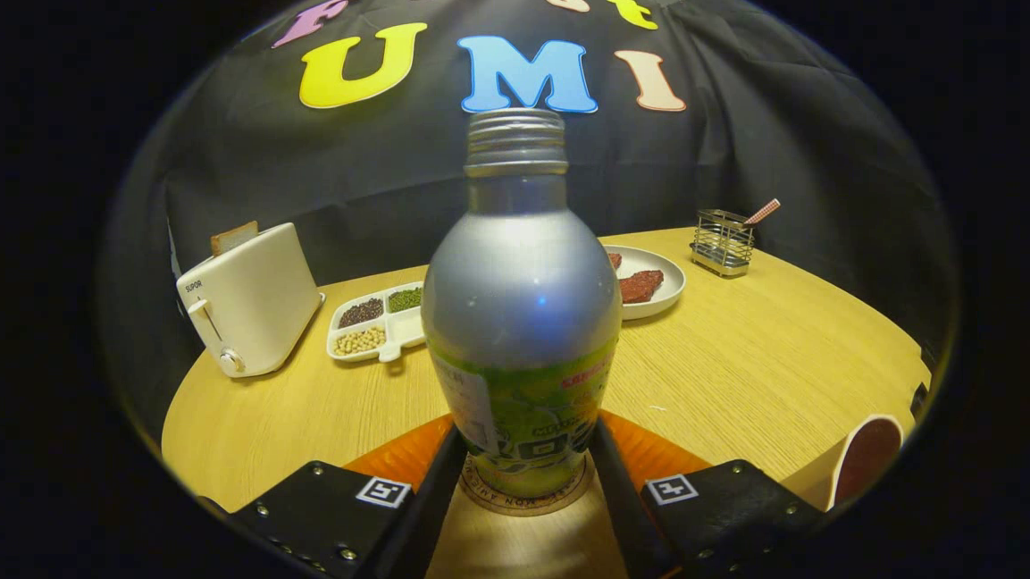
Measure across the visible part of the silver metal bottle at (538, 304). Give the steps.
True size ≈ 5.5 cm
Edge pixels: (426, 277), (619, 325)
Apparent size = √((619 − 426)² + (325 − 277)²) = 199 px
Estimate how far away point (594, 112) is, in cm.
54.8
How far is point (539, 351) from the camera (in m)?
0.069
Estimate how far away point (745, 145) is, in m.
0.560
